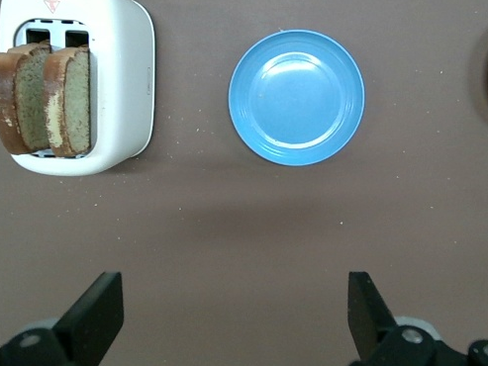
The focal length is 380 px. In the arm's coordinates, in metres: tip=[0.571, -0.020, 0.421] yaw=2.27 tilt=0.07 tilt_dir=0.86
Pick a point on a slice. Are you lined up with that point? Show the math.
Slice: at (66, 66)
Going straight down, the gripper lands at: (250, 132)
Error right in the image ≈ -0.163 m
Error up in the image ≈ 0.098 m
Image right, in the arm's axes = (cos(yaw), sin(yaw)) = (cos(2.27), sin(2.27)) = (-0.644, 0.765)
Image up, in the arm's axes = (-sin(yaw), cos(yaw)) = (-0.765, -0.644)
Move = error right × image right + error up × image up = -0.163 × (-0.644, 0.765) + 0.098 × (-0.765, -0.644) = (0.030, -0.188) m
New position = tip + move = (0.571, -0.020) + (0.030, -0.188) = (0.601, -0.208) m
Distance to move = √(0.030² + (-0.188)²) = 0.190 m
Lined up (within 0.02 m)? 0.190 ≥ 0.02, so no
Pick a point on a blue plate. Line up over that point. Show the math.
Blue plate: at (295, 90)
Going straight down, the gripper lands at: (250, 132)
Error right in the image ≈ 0.069 m
Error up in the image ≈ 0.061 m
Image right, in the arm's axes = (cos(yaw), sin(yaw)) = (cos(2.27), sin(2.27)) = (-0.644, 0.765)
Image up, in the arm's axes = (-sin(yaw), cos(yaw)) = (-0.765, -0.644)
Move = error right × image right + error up × image up = 0.069 × (-0.644, 0.765) + 0.061 × (-0.765, -0.644) = (-0.091, 0.014) m
New position = tip + move = (0.571, -0.020) + (-0.091, 0.014) = (0.480, -0.006) m
Distance to move = √((-0.091)² + 0.014²) = 0.092 m
Lined up before moving (within 0.02 m)? 0.092 ≥ 0.02, so no
